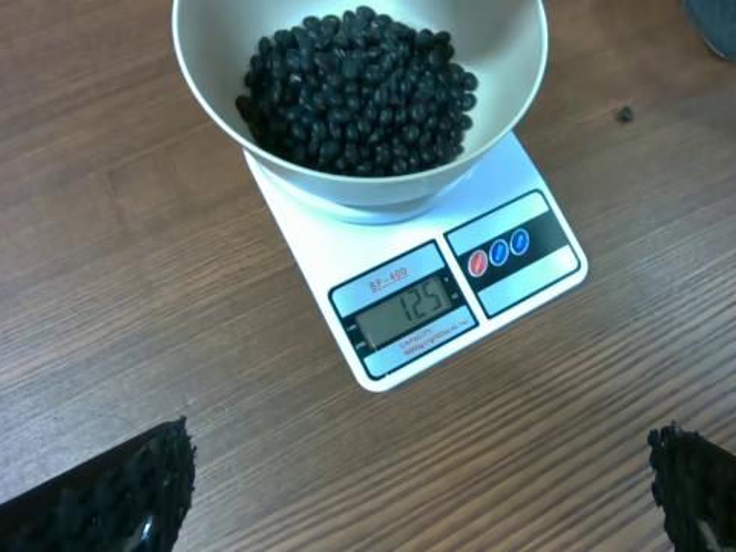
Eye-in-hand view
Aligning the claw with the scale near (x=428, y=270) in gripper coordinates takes 0.004 metres to the left and 0.048 metres down.
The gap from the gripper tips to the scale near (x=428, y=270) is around 0.188 metres.
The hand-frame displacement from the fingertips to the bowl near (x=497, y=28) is 0.033 metres to the right, 0.075 metres up and 0.230 metres forward.
